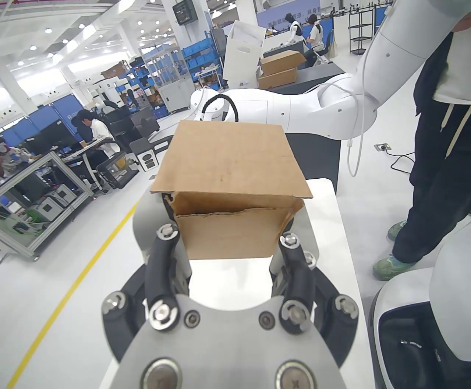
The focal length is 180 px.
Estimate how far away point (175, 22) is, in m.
5.320
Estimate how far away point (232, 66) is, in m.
1.034
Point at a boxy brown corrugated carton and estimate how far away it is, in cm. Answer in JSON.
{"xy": [236, 182], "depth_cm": 9.6}
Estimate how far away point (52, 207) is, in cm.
233.5
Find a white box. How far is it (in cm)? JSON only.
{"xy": [244, 48], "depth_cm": 95.3}
